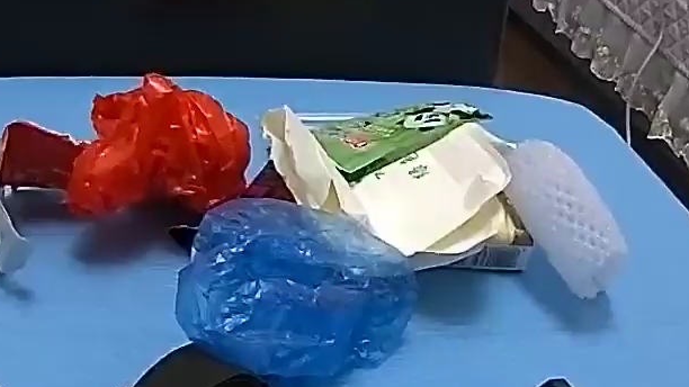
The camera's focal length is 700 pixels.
Input: To tow the red plastic bag at column 169, row 142 toward the nearer side edge of the picture, do you pull it left?
Output: Yes
Input: Of right or left, which half of the picture lacks the red plastic bag at column 169, row 142?
Output: Right
